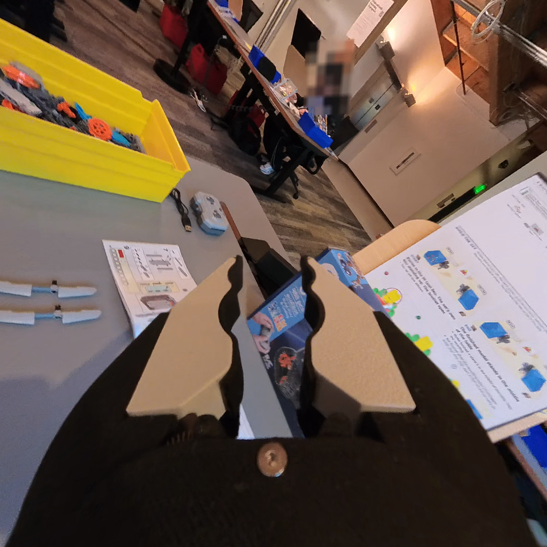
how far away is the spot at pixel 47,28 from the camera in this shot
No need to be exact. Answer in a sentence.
Measured from the camera, the spot at pixel 47,28 is 116 cm away.

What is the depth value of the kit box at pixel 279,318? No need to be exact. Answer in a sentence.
In this image, the depth of the kit box at pixel 279,318 is roughly 43 cm.

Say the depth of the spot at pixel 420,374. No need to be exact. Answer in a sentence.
Looking through the camera, the spot at pixel 420,374 is about 7 cm away.

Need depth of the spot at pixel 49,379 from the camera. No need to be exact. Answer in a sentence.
The spot at pixel 49,379 has a depth from the camera of 27 cm.

